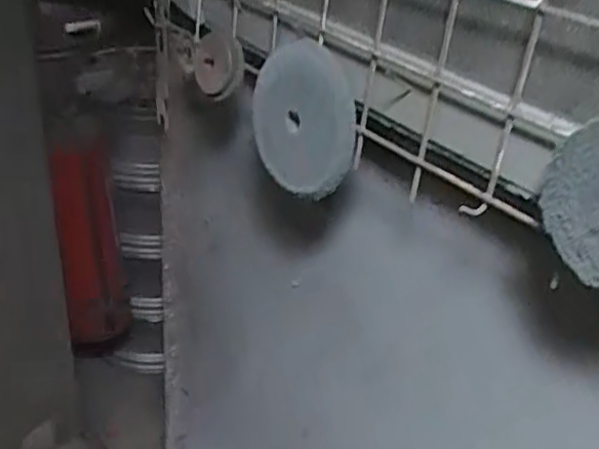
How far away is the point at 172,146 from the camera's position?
0.776 metres

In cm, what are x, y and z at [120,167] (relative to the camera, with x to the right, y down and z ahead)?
(-35.8, -11.4, 136.4)

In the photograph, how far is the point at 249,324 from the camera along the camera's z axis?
785 mm

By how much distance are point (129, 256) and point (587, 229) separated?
4.390ft

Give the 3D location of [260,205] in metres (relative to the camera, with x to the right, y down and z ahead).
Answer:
(-0.039, -0.019, 0.679)

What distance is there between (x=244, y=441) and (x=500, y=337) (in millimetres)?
456

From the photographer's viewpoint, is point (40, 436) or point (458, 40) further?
point (40, 436)

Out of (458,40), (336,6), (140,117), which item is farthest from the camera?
(140,117)

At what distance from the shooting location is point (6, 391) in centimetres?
155.5

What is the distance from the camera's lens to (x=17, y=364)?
60.58 inches

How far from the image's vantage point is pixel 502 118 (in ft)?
1.222

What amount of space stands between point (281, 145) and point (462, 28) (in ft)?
0.577

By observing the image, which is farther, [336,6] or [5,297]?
[5,297]

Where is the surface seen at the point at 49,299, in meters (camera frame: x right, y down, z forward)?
(-0.524, 0.158, 1.435)

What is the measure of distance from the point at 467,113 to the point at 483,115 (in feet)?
0.036

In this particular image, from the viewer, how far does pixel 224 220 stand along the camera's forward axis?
0.733 metres

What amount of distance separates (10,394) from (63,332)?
22.1 cm

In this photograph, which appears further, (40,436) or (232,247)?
(40,436)

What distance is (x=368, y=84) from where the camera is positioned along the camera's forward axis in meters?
0.440

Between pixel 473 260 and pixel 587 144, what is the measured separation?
167mm

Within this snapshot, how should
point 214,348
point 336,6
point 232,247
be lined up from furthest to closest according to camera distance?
1. point 214,348
2. point 232,247
3. point 336,6

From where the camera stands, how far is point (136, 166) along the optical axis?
53.12 inches

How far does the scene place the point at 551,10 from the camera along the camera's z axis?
339 millimetres
